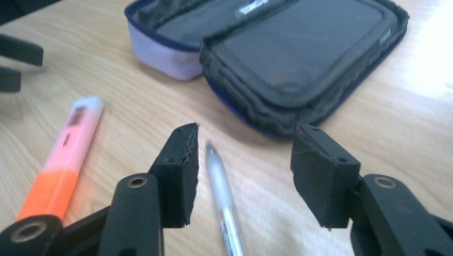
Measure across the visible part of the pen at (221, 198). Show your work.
Actual span ~ 1.2 cm
Edges: (213, 201), (232, 196)
Span in the image = sqrt((232 - 213)**2 + (201 - 196)**2) = 20 px
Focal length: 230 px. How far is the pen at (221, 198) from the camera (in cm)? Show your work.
Distance = focal length * actual span / span in the image = 230 * 1.2 / 20 = 13.8 cm
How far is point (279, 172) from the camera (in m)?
0.15
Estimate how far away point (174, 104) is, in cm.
20.9
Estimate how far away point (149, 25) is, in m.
0.27
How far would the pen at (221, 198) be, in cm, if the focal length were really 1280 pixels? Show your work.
Distance = focal length * actual span / span in the image = 1280 * 1.2 / 20 = 76.8 cm
